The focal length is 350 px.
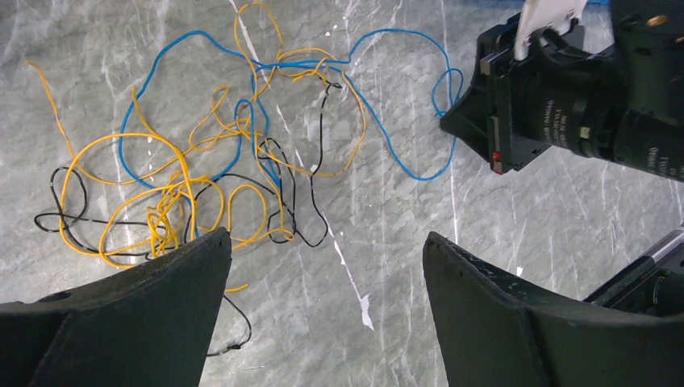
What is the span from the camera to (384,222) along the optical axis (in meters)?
0.32

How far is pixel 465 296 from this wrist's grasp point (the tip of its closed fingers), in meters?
0.07

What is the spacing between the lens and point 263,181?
0.28 meters

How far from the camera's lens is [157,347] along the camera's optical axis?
0.09m

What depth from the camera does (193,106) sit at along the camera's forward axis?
0.888 feet

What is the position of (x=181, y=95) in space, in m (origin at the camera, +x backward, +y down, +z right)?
(-0.268, -0.077, -0.124)

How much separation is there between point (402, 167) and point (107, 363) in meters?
0.28

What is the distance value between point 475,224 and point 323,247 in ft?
0.53

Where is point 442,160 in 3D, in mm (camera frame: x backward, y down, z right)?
(-342, -34, 100)

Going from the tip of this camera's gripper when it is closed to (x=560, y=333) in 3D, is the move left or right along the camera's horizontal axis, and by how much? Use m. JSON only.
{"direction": "right", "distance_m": 0.042}

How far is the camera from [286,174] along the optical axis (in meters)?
0.29

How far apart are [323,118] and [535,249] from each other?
0.27m

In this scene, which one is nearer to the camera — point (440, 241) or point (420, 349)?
point (440, 241)

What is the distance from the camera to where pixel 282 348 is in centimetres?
28.3

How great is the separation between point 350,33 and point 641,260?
45.4 centimetres

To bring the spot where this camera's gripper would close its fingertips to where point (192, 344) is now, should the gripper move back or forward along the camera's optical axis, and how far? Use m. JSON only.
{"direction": "back", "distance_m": 0.039}

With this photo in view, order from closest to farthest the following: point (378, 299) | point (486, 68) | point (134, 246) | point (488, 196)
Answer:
point (486, 68) < point (134, 246) < point (378, 299) < point (488, 196)

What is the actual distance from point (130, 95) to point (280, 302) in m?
0.20

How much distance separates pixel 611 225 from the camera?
0.42m

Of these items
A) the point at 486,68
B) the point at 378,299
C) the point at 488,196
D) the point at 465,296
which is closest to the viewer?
the point at 465,296

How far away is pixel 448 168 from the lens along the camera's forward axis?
344 millimetres

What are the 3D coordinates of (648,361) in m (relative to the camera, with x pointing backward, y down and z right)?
(-0.044, 0.021, 0.040)

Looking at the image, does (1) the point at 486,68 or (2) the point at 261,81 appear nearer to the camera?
(1) the point at 486,68

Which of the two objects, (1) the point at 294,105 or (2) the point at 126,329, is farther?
(1) the point at 294,105

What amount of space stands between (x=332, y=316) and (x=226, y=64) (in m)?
0.23

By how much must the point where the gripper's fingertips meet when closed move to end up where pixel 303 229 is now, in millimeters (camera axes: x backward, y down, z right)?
(-144, 11, -25)

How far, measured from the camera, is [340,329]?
29.9 cm
